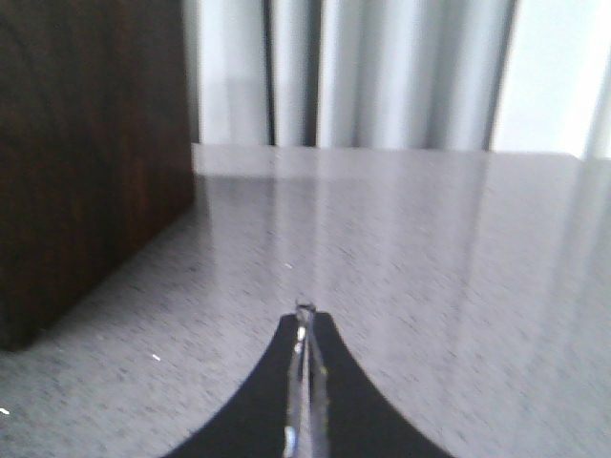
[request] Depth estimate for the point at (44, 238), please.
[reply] 275 mm.
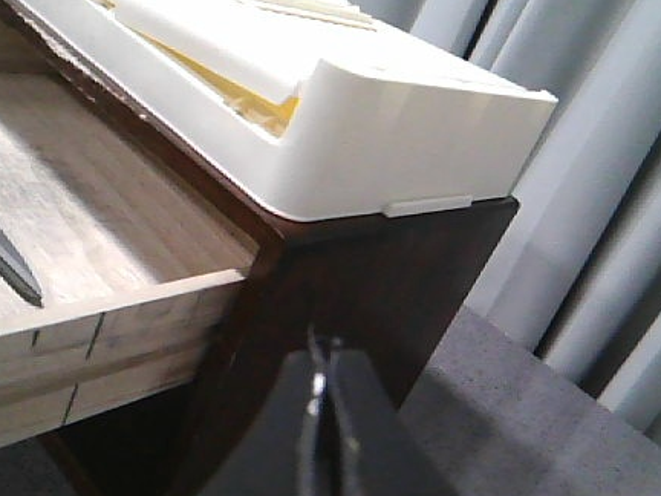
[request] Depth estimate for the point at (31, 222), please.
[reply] 393 mm.
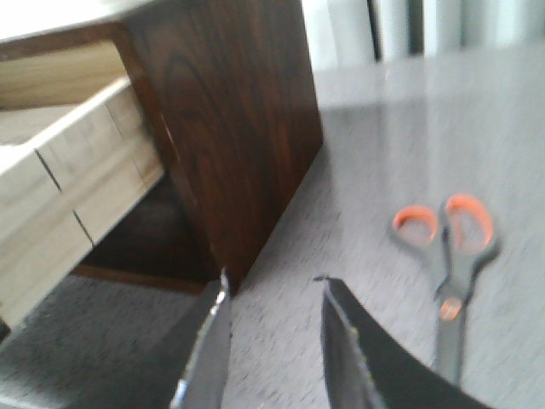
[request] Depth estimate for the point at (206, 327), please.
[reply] 86 mm.
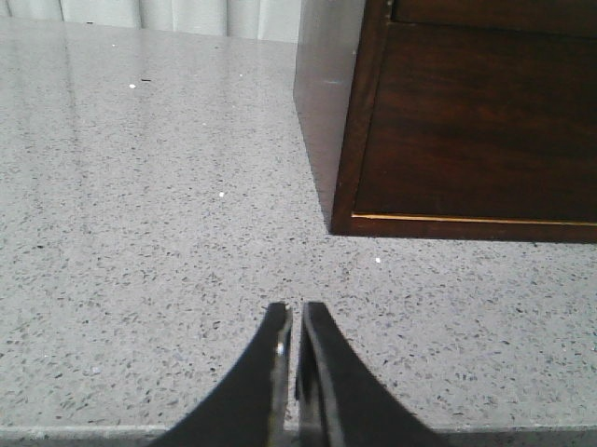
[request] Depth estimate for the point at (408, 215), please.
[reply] 255 mm.
